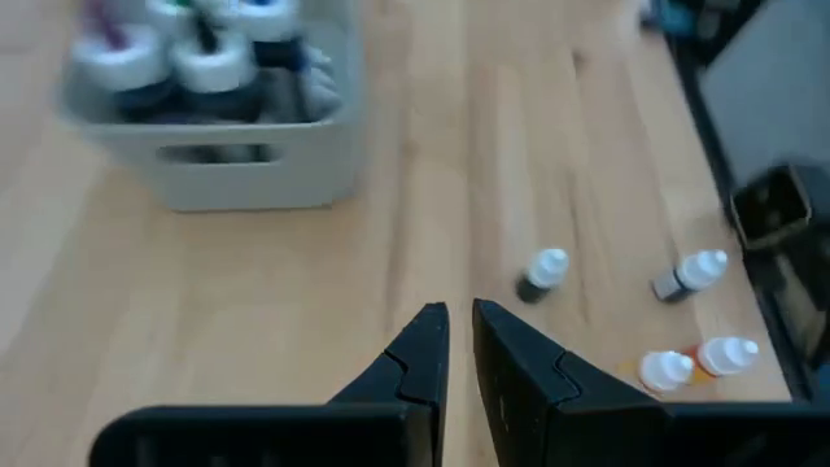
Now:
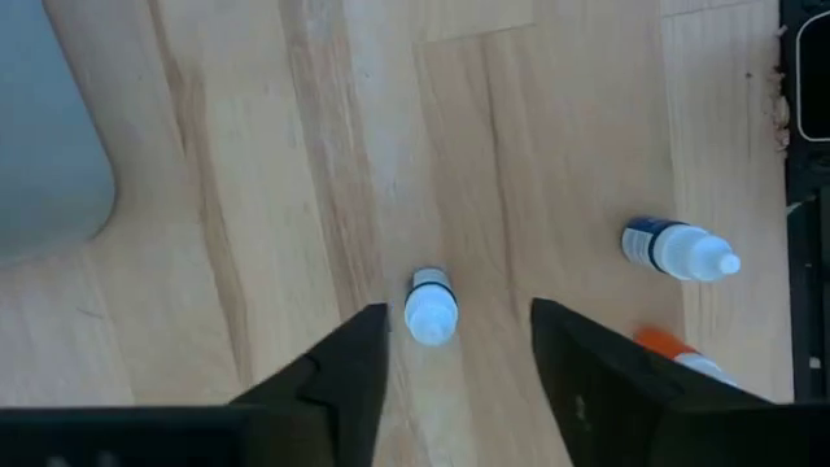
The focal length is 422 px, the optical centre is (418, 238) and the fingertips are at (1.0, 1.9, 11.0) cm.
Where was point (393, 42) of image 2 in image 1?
[520, 160]
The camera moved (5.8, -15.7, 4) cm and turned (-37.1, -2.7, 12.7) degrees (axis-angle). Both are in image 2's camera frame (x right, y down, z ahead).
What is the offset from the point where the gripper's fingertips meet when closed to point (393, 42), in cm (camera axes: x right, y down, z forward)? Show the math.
In image 1: (520, 160)
Lens distortion: small
Without the rotation = (520, 160) rotated by (37.1, 2.7, -12.7) degrees = (526, -268)
Disparity in y = -268 - 42 = -310 px
Pixels from centre = -268 - 238 = -506 px
Depth = (focal length * move down - pixels from centre * move ahead) / disparity = (422 * (-15.7) - (-506) * 4) / (-310) = (-6625.4 - (-2024)) / (-310) = -4601.4 / (-310) = 14.8 cm
Right of the camera = (x - centre x) * depth / focal length = (393 - 418) * 14.8 / 422 = -0.9 cm
Down from the camera = (y - centre y) * depth / focal length = (42 - 238) * 14.8 / 422 = -6.9 cm
Offset = (right, down, depth) - fingertips = (-0.9, -6.9, 14.8) - (1.0, 1.9, 11.0) = (-1.9, -8.8, 3.8) cm
Is that point where the fingertips would close? no
